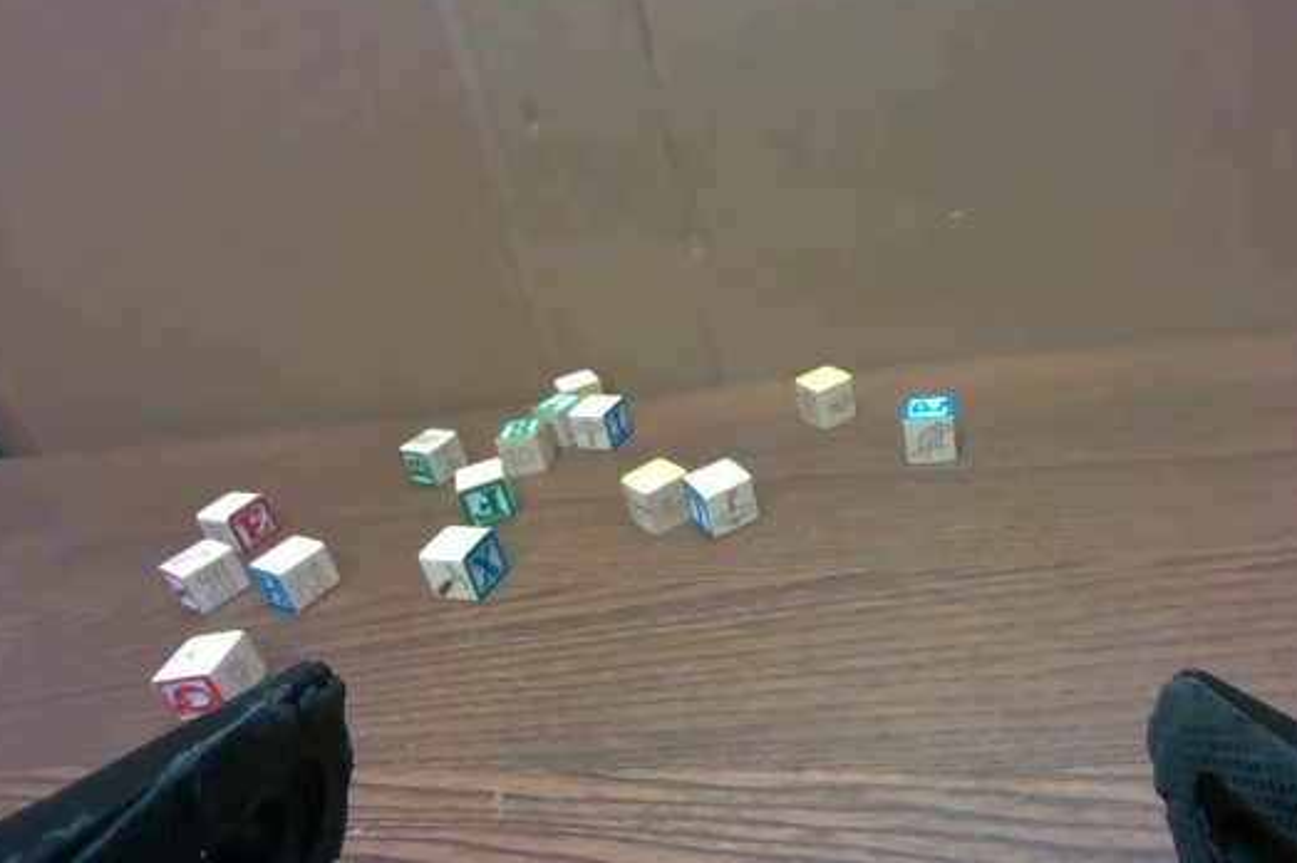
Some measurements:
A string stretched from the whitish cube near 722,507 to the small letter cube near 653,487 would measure 4 cm.
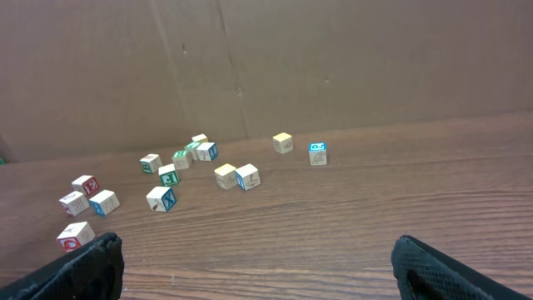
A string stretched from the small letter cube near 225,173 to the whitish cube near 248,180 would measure 4 cm.
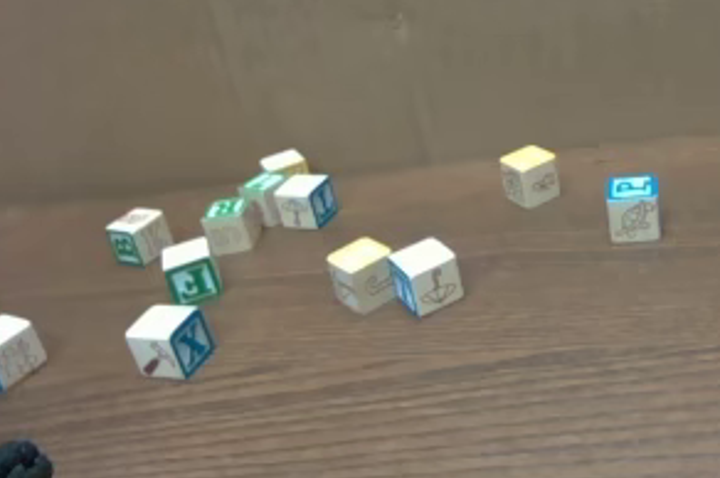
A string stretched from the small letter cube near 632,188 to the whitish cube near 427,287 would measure 14 cm.
